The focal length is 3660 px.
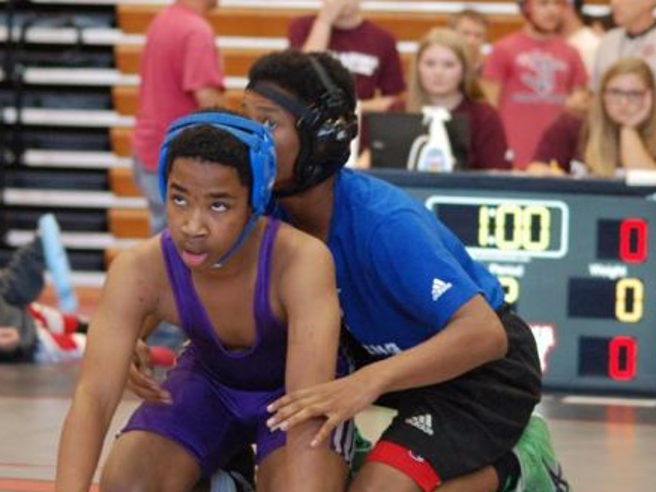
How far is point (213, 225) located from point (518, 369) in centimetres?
137

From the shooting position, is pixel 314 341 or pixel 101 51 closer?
pixel 314 341

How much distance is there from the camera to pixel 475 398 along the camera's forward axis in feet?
27.8

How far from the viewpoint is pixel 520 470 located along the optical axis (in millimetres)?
8534

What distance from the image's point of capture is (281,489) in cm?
794

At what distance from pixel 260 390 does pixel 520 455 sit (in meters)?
0.66

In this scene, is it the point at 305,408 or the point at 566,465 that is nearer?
the point at 305,408

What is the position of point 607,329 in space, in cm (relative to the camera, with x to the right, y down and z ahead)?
(119, 35, 1554)

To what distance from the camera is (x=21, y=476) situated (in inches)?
396

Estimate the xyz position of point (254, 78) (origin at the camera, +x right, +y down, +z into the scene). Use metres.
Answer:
(-0.16, -0.37, 8.14)

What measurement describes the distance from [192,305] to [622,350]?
25.4ft

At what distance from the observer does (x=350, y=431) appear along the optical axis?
8.16m

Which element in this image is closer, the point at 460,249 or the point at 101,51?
the point at 460,249

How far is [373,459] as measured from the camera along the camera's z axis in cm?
823

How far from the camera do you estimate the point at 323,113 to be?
8041 mm

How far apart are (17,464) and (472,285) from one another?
9.21 feet

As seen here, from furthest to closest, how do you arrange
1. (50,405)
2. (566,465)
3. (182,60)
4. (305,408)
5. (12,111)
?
(12,111), (182,60), (50,405), (566,465), (305,408)

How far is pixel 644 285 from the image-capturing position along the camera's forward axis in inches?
611

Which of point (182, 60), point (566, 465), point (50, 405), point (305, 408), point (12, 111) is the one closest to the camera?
point (305, 408)

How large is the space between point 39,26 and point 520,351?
1742cm

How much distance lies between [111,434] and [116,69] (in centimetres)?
1386

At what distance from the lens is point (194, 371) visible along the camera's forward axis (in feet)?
28.0

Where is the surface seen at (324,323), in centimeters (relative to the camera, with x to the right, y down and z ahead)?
(-1, 16, 763)
